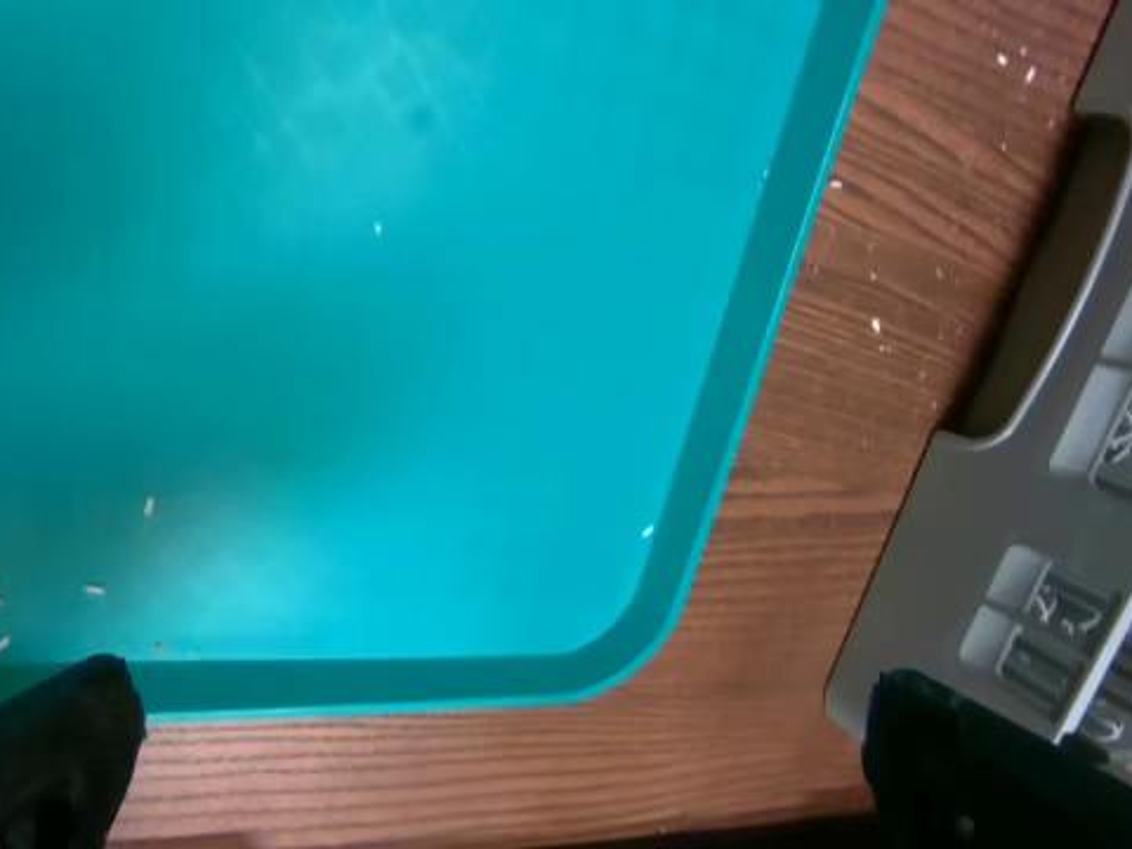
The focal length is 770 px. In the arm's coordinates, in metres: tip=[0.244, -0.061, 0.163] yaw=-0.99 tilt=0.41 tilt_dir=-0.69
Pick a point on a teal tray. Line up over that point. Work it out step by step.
Teal tray: pixel (270, 293)
Going straight down, the gripper lands at: (296, 363)
Gap right in the image ≈ -0.006 m
Gap up in the image ≈ 0.023 m
Image right, in the arm's axes = (cos(yaw), sin(yaw)) = (cos(-0.99), sin(-0.99)) = (0.549, -0.836)
Image up, in the arm's axes = (-sin(yaw), cos(yaw)) = (0.836, 0.549)
Move = gap right × image right + gap up × image up = -0.006 × (0.549, -0.836) + 0.023 × (0.836, 0.549) = (0.016, 0.018) m
New position = tip + move = (0.244, -0.061) + (0.016, 0.018) = (0.260, -0.043) m
Length of the move = √(0.016² + 0.018²) = 0.024 m
Lined up to begin with (within 0.02 m)? 0.024 ≥ 0.02, so no
